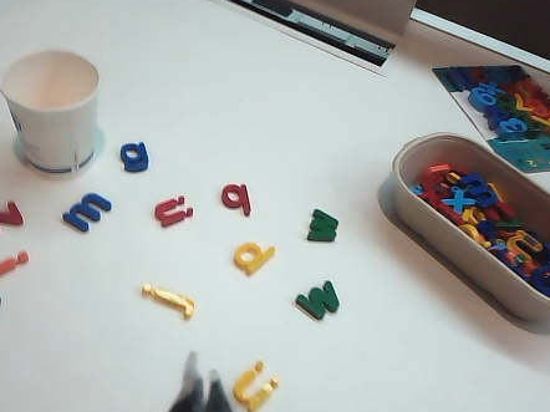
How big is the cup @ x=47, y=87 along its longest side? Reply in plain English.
The length of the cup @ x=47, y=87 is about 9.6 centimetres.
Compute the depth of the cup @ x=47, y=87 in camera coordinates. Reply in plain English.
From where the picture was taken, the cup @ x=47, y=87 is about 46.6 centimetres away.
